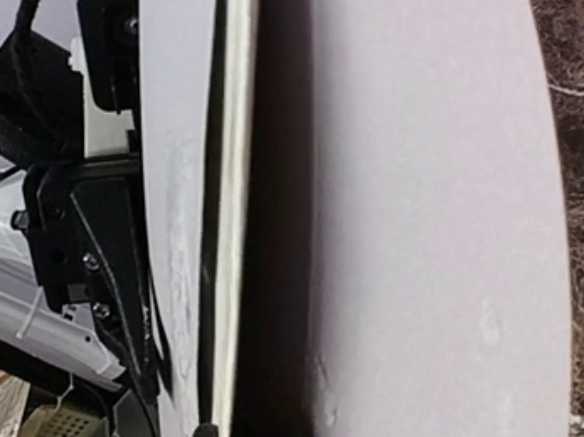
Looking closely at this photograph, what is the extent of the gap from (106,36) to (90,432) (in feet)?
2.646

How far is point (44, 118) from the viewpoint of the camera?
0.831 ft

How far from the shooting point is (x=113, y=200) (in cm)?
18.9

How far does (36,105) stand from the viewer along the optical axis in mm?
250

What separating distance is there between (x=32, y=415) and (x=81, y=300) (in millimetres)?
679

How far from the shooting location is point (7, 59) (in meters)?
0.244

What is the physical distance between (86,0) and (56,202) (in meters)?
0.076

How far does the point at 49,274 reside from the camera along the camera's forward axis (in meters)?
0.211

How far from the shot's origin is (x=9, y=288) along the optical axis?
1.550ft

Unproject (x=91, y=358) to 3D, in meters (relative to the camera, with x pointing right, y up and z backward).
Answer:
(-0.182, -0.134, -0.504)

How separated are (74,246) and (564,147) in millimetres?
392

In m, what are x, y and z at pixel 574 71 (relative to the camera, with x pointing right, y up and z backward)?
(0.255, 0.123, -0.462)

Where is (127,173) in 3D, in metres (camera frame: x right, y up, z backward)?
(-0.057, 0.015, -0.195)

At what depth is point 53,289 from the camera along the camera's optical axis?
0.716 feet

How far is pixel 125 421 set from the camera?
0.771 meters

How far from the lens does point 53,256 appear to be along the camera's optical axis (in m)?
0.208
